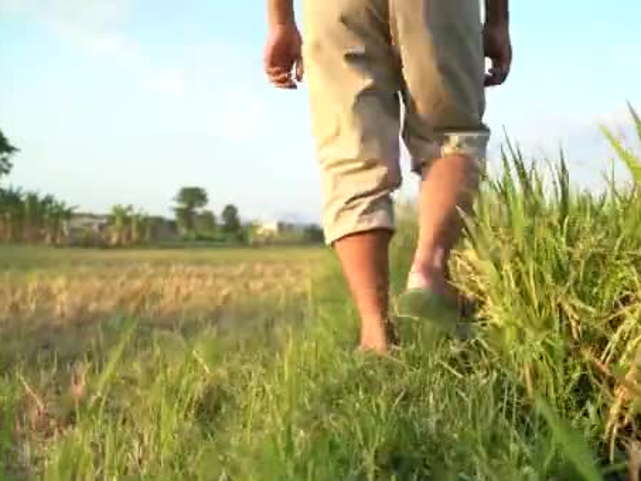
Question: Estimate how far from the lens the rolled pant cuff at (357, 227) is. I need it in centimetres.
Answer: 384.3

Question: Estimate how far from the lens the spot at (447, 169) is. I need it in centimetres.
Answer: 385.9

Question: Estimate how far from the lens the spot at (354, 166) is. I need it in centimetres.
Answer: 387.7

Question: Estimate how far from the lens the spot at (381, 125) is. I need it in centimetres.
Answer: 389.1

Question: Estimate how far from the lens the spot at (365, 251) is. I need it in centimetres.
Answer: 384.2

